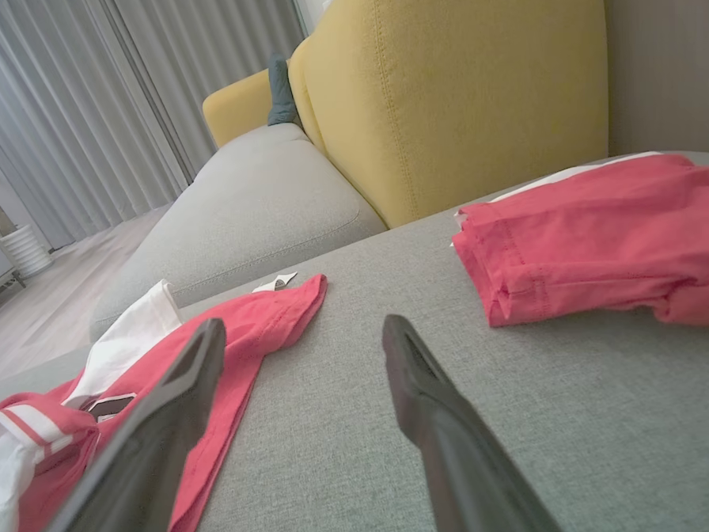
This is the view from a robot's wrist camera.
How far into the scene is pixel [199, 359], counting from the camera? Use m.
0.09 m.
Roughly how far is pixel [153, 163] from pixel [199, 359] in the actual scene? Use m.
3.93 m.
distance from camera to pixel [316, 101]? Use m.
1.27 m.
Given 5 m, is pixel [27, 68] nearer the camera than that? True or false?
True.
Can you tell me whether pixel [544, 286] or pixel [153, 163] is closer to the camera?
Pixel [544, 286].
